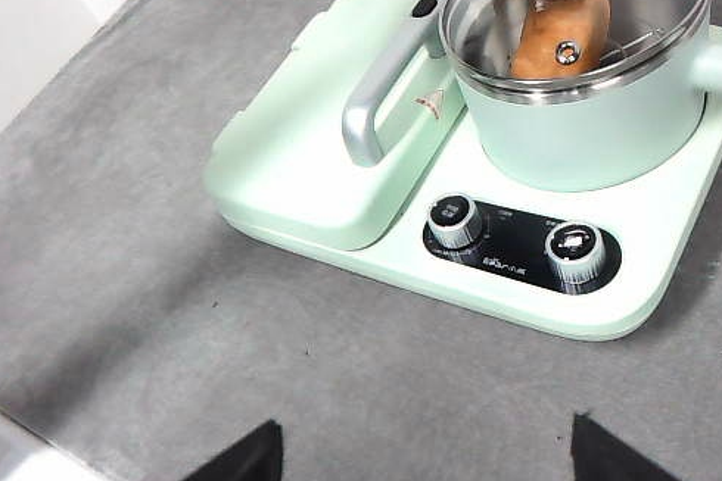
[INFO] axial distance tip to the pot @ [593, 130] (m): 0.283
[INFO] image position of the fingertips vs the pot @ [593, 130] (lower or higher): lower
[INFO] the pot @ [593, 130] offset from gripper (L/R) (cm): right by 9.7
